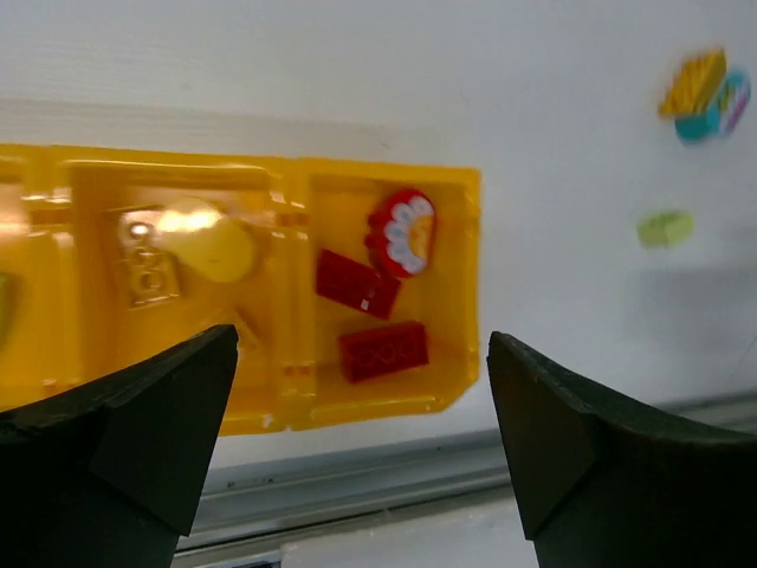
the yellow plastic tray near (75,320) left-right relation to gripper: Left
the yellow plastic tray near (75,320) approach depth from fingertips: 0.052 meters
